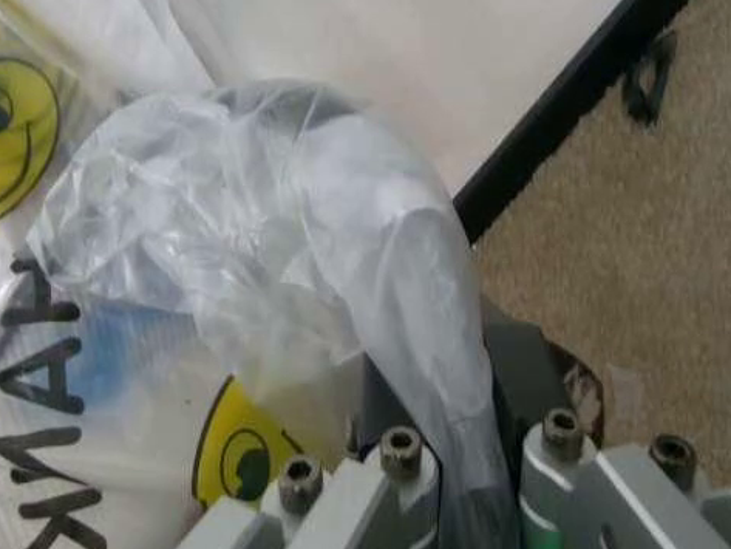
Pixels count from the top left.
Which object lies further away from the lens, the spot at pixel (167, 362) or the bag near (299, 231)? When the spot at pixel (167, 362) and the bag near (299, 231) are compared by camera distance, the farther is the spot at pixel (167, 362).
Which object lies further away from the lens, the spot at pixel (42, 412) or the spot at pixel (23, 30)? When the spot at pixel (42, 412) and the spot at pixel (23, 30) are compared by camera distance, the farther is the spot at pixel (23, 30).
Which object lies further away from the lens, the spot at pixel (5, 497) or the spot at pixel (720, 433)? When the spot at pixel (5, 497) and the spot at pixel (720, 433) are compared by camera distance, the farther is the spot at pixel (720, 433).
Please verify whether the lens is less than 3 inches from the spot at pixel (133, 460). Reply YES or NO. NO
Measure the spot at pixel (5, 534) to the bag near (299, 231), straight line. Straight-line distance, the spot at pixel (5, 534) to the bag near (299, 231): 5.8 inches.
